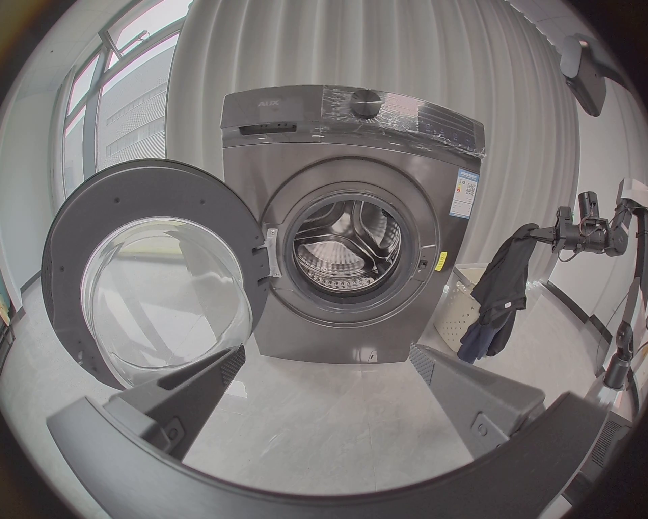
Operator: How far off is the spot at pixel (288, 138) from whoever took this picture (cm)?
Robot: ~29.2 centimetres.
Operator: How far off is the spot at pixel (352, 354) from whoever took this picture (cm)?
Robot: ~57.9 centimetres.
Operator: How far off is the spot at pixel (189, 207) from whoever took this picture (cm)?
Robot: ~22.0 centimetres.
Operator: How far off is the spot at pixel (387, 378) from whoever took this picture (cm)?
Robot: ~56.3 centimetres.
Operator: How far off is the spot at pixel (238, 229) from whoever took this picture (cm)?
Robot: ~29.9 centimetres.
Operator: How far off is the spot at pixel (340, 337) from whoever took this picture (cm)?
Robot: ~53.4 centimetres.
